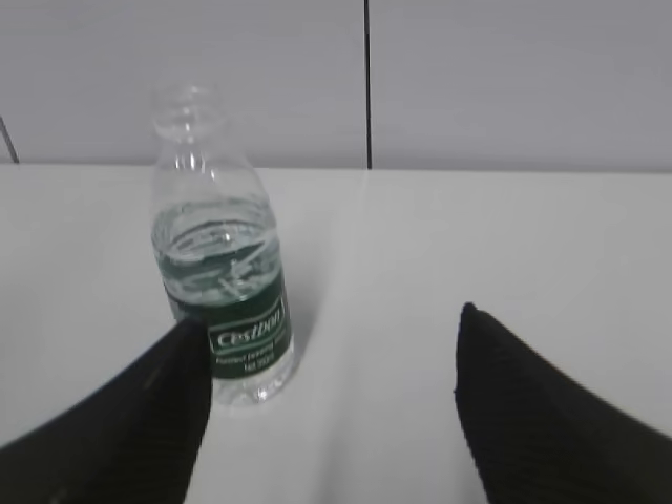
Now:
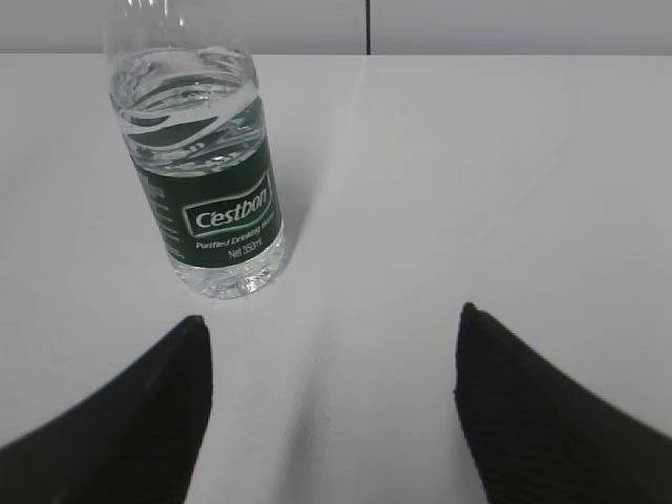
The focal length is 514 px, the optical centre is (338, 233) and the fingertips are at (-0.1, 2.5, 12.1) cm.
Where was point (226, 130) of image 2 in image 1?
[248, 264]
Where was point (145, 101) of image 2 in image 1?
[180, 240]
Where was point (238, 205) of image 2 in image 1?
[255, 326]
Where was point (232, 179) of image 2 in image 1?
[251, 305]
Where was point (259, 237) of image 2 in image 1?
[272, 352]
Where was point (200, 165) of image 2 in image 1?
[223, 294]
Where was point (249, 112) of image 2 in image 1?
[268, 248]
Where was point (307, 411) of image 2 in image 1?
out of view
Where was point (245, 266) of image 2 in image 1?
[258, 378]
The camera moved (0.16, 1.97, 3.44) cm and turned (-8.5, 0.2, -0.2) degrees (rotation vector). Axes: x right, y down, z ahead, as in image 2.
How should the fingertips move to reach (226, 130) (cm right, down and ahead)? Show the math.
Same point in image 1: (248, 264)
Lens distortion: small
Without the rotation = (248, 264) rotated by (8.5, -0.2, 0.2) degrees = (246, 187)
Disparity in y = 187 − 130 = 57 px
Pixels from centre = 187 − 233 = -46 px
Depth = (focal length × move down − pixels from centre × move ahead) / disparity = (514 × 1.97 − (-46) × 3.44) / 57 = (1012.58 − (-158.24)) / 57 = 1170.82 / 57 = 20.5 cm
Right of the camera = (x − centre x) × depth / focal length = (226 − 338) × 20.5 / 514 = -4.5 cm
Down from the camera = (y − centre y) × depth / focal length = (130 − 233) × 20.5 / 514 = -4.1 cm
Offset = (right, down, depth) − fingertips = (-4.5, -4.1, 20.5) − (-0.1, 2.5, 12.1) = (-4.4, -6.6, 8.4) cm
Between the fingers? no
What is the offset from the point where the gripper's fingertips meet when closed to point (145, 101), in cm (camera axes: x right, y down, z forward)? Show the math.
Same point in image 1: (180, 240)
Lens distortion: small
Without the rotation = (180, 240) rotated by (8.5, -0.2, 0.2) degrees = (177, 163)
Disparity in y = 163 − 101 = 62 px
Pixels from centre = 163 − 233 = -70 px
Depth = (focal length × move down − pixels from centre × move ahead) / disparity = (514 × 1.97 − (-70) × 3.44) / 62 = (1012.58 − (-240.8)) / 62 = 1253.38 / 62 = 20.2 cm
Right of the camera = (x − centre x) × depth / focal length = (145 − 338) × 20.2 / 514 = -7.6 cm
Down from the camera = (y − centre y) × depth / focal length = (101 − 233) × 20.2 / 514 = -5.2 cm
Offset = (right, down, depth) − fingertips = (-7.6, -5.2, 20.2) − (-0.1, 2.5, 12.1) = (-7.5, -7.7, 8.1) cm
Between the fingers? no
